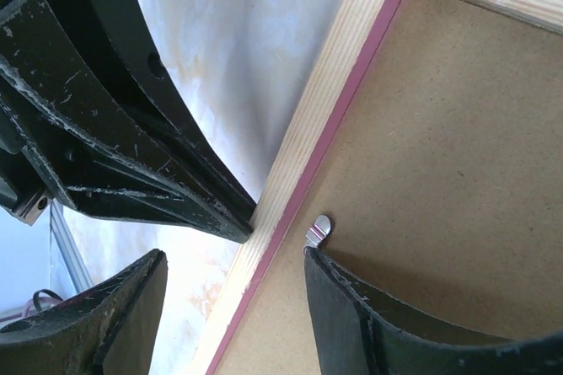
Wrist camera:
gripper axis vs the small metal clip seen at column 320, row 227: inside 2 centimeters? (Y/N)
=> N
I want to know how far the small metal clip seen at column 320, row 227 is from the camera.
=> I'd estimate 14.5 centimeters.
